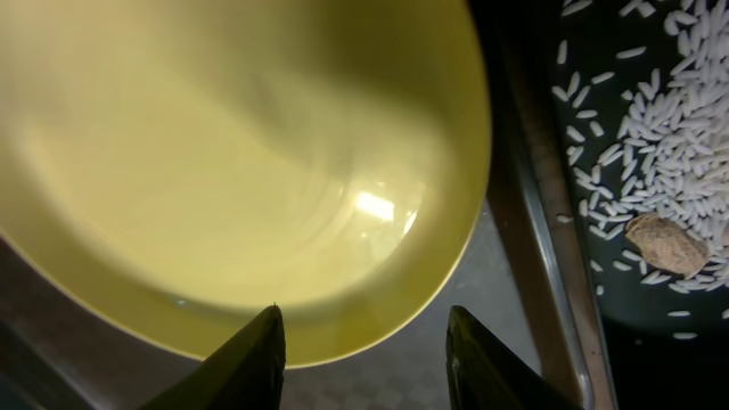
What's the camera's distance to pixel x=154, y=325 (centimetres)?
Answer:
16.0 cm
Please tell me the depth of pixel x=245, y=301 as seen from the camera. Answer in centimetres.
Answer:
16.0 cm
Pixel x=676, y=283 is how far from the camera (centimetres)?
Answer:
12.7 cm
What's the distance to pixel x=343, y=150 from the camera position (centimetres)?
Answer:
12.5 cm
